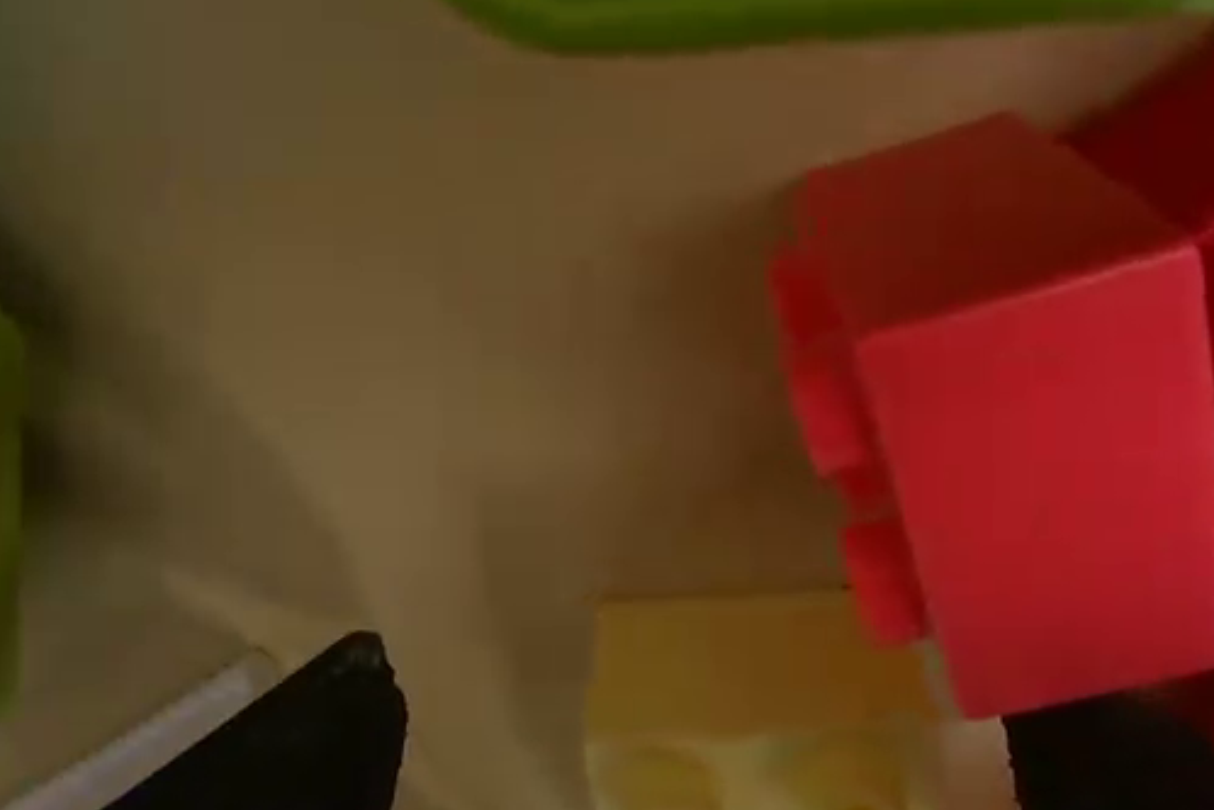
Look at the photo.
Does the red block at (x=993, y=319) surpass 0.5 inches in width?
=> Yes
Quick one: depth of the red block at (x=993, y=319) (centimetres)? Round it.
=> 5 centimetres
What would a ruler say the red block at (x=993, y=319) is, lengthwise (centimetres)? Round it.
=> 4 centimetres
